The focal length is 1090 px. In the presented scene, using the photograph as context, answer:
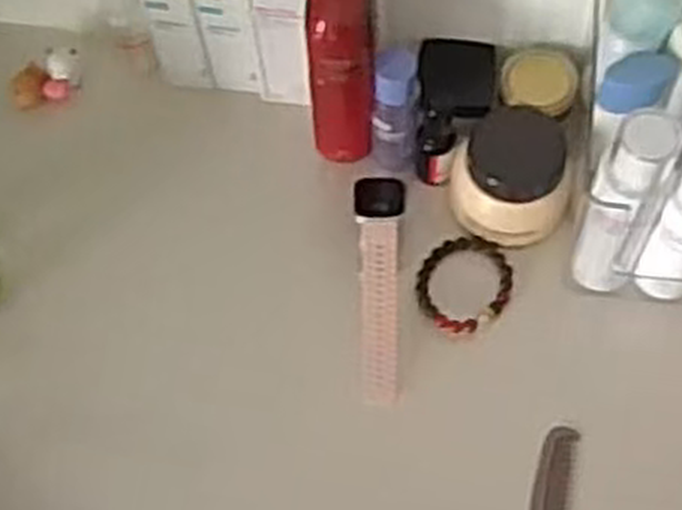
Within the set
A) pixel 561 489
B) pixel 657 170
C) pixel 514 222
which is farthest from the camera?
pixel 514 222

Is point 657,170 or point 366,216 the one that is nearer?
point 657,170

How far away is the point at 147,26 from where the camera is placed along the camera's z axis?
77.7cm

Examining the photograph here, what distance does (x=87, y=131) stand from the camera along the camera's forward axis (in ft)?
2.695

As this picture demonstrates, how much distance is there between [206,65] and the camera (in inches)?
31.37

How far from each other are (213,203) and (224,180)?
0.018 metres

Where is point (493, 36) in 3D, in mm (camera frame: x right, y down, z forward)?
(109, -156, 777)

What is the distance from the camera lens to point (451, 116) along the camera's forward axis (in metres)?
0.732

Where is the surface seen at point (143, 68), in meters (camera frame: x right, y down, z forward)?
(-0.149, -0.141, 0.827)

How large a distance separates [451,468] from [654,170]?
239mm

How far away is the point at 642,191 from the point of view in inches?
24.33

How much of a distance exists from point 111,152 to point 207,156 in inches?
2.91

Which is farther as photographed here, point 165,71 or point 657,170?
point 165,71

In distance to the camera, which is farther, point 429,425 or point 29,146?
point 29,146

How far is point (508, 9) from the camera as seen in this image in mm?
772

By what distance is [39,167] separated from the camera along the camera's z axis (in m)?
0.817

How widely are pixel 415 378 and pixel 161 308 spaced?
19.1 cm

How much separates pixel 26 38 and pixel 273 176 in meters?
0.212

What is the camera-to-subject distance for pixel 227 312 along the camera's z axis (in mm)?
772

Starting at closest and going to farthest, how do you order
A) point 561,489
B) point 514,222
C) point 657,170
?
point 657,170 → point 561,489 → point 514,222

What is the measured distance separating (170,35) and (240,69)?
6.0cm

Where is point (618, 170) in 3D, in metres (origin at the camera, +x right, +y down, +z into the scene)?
(0.160, -0.049, 0.625)

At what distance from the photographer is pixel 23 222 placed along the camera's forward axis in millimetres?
808
